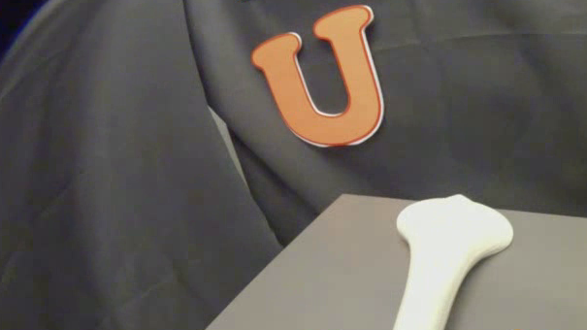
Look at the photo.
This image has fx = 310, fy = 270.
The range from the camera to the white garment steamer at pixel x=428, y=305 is 6.0 inches.
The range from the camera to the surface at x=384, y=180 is 20.6 inches.
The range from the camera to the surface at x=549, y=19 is 9.6 inches.
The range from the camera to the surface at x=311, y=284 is 10.0 inches.
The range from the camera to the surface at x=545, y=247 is 6.8 inches.
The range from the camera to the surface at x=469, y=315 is 6.2 inches.
